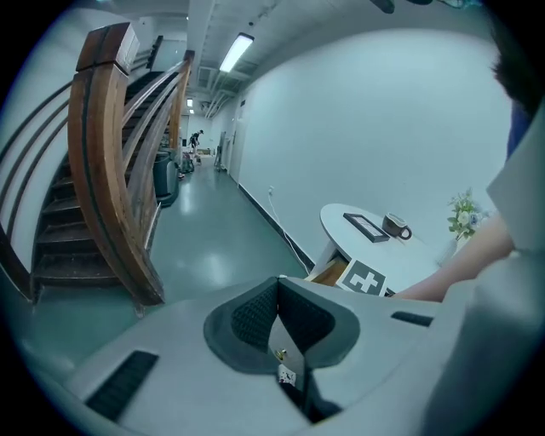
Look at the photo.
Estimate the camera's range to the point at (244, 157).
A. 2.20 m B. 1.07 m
A
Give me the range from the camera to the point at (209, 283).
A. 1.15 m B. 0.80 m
B
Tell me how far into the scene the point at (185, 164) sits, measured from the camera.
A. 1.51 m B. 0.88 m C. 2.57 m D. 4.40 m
C
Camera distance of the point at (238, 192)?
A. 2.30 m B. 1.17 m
A
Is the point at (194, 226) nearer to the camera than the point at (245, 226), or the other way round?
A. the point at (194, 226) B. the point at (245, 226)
A
